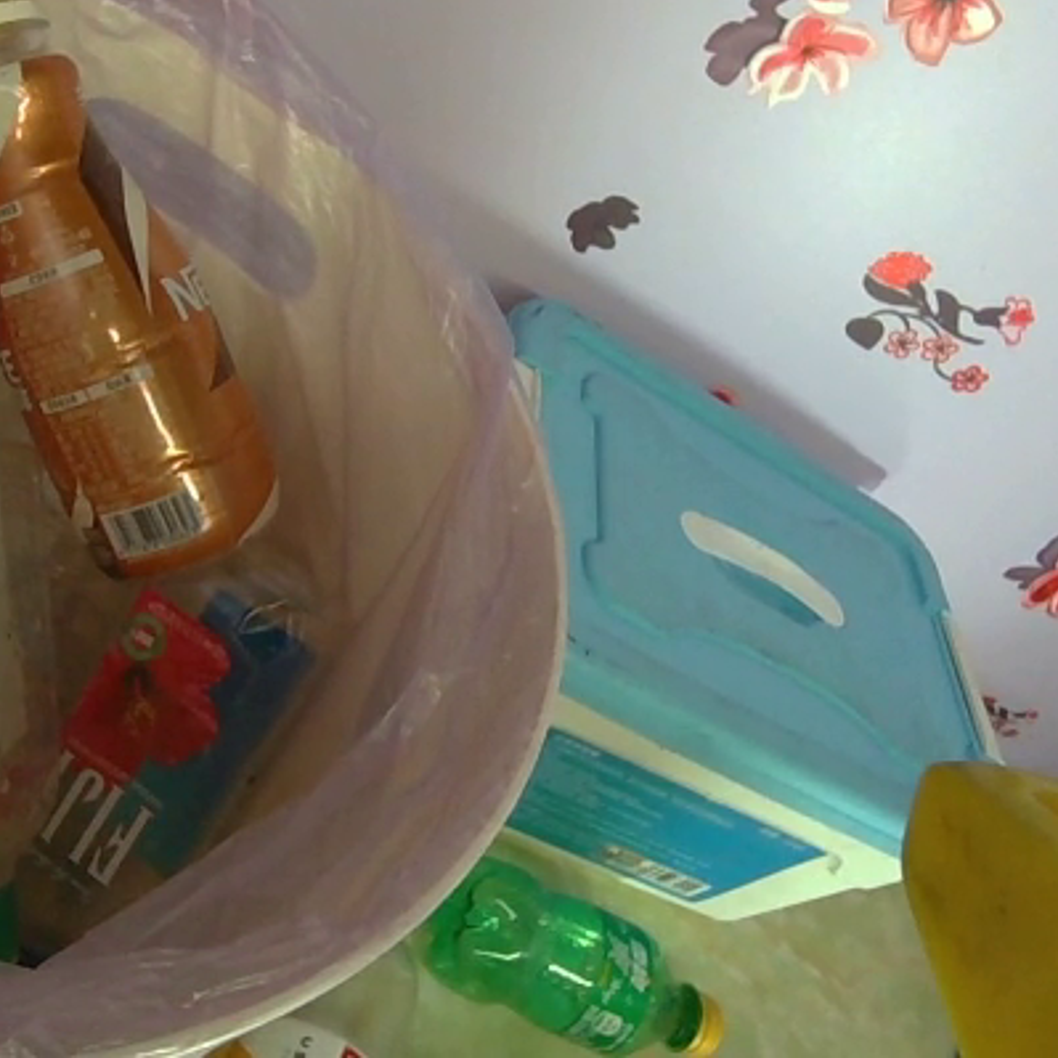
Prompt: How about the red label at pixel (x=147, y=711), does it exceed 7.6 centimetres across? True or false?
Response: False.

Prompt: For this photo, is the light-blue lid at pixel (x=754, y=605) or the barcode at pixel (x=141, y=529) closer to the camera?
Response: The barcode.

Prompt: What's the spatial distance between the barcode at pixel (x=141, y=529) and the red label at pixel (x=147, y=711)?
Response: Approximately 5.8 centimetres.

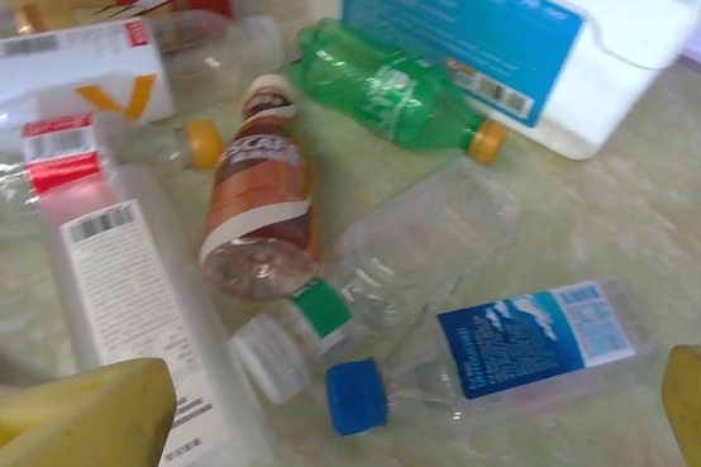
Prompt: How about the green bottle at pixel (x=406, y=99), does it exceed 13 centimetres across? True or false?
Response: False.

